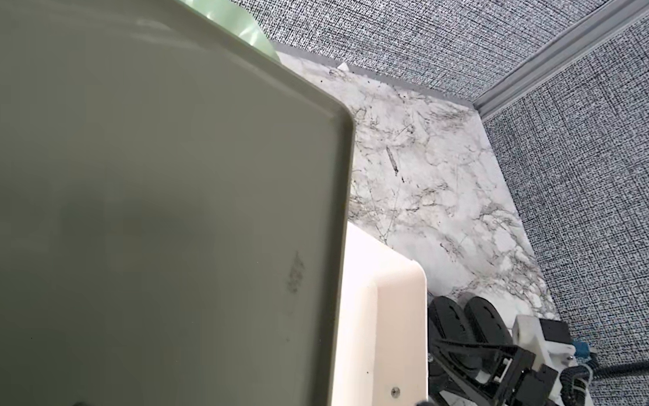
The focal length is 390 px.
| 3D dist the spot at pixel 593,272 to the spot at pixel 446,119 | 325 millimetres |
| proximity winner the spot at pixel 593,272 vs the spot at pixel 299,9 | The spot at pixel 299,9 |
| the spot at pixel 181,142–the spot at pixel 20,326 distance | 87 millimetres |
| estimated depth of the spot at pixel 446,119 | 764 millimetres |
| depth at the spot at pixel 20,326 | 106 millimetres |
